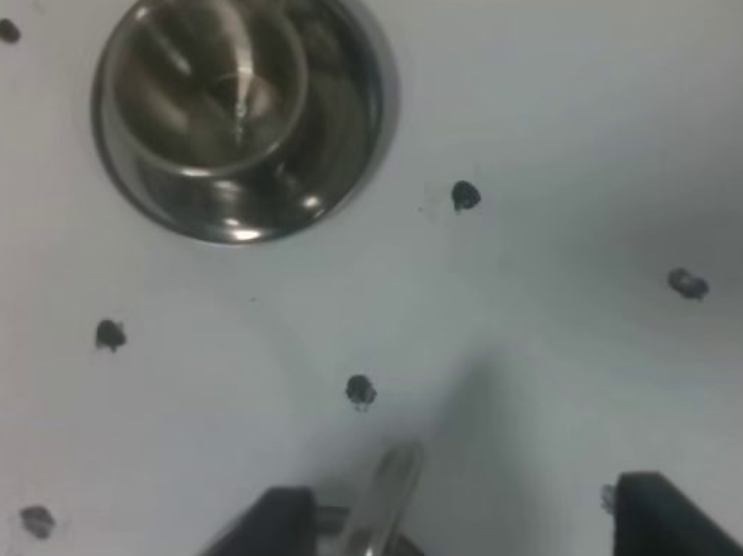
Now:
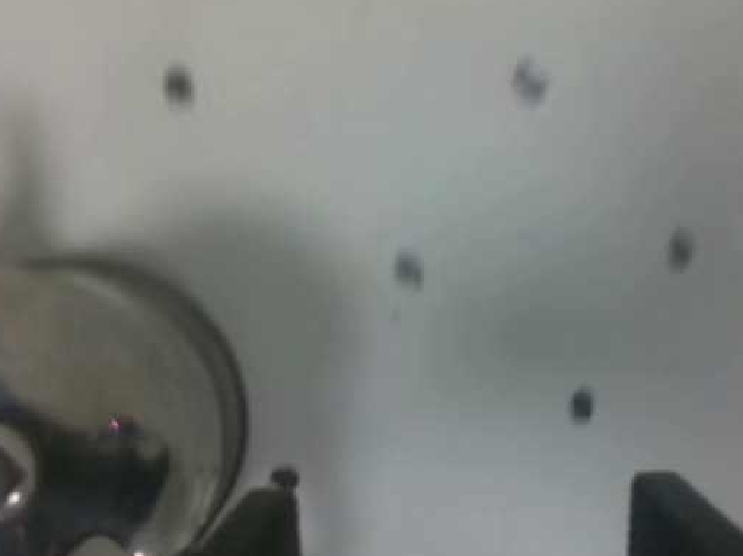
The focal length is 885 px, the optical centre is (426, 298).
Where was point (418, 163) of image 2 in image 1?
[600, 385]
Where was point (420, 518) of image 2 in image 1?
out of view
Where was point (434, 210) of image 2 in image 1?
[629, 427]
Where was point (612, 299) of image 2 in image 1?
out of view
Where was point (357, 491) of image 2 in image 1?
out of view
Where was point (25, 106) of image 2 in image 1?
[234, 442]
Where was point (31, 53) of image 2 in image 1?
[226, 392]
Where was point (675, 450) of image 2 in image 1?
out of view
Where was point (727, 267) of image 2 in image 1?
out of view
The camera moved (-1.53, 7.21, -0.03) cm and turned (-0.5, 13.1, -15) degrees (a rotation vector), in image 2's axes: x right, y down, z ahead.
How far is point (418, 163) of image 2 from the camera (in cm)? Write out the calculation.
Match in image 1: (600, 385)
Lens distortion: small
With the camera's turn undone = (600, 385) rotated by (0.5, -13.1, 15) degrees = (371, 391)
Disparity in y = 391 - 163 = 228 px
Pixels from centre = 391 - 298 = 93 px
Depth = (focal length · move down - pixels from centre · move ahead) / disparity = (885 · 7.21 - 93 · (-0.03)) / 228 = (6380.85 - (-2.79)) / 228 = 6383.64 / 228 = 28.0 cm
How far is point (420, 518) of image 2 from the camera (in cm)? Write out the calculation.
Match in image 1: out of view, so can't triangulate
Estimated depth ≈ 27.7 cm
